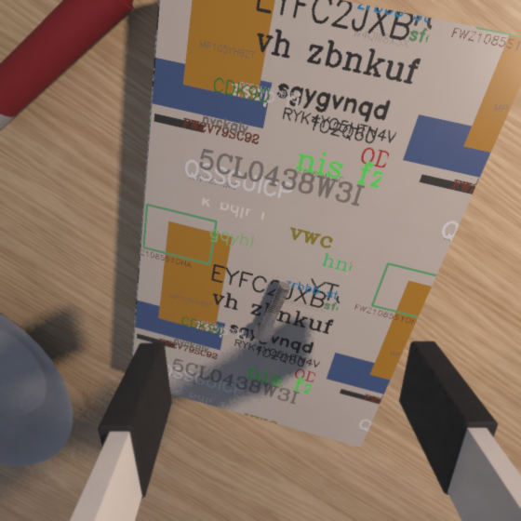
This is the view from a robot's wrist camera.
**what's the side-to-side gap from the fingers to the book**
That's 0.012 meters to the right.

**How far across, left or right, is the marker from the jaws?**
For the marker: 0.099 meters to the left.

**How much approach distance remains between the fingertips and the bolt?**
Around 0.047 meters forward.

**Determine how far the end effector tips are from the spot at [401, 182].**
Approximately 0.086 meters.

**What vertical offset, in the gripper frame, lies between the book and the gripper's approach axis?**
Jog 0.047 meters up.

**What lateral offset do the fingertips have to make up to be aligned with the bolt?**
My estimate is 0.003 meters to the left.

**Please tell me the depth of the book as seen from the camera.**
0.150 meters from the camera.

